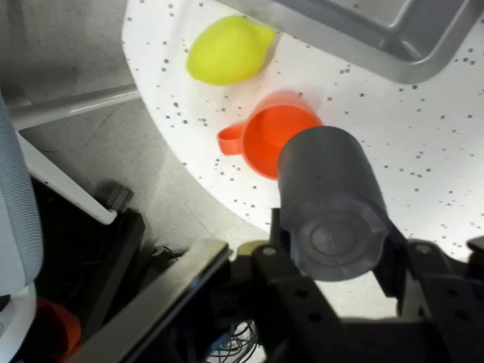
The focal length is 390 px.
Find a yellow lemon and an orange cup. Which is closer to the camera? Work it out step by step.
Yellow lemon: at (229, 51), depth ~ 23.1 cm
Orange cup: at (271, 131), depth ~ 29.0 cm
Compare the depths: 23.1 < 29.0
Answer: yellow lemon
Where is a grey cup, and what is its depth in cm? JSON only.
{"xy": [331, 168], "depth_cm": 15.6}
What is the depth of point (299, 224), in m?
0.144
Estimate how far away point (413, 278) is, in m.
0.114
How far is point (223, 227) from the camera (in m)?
1.030
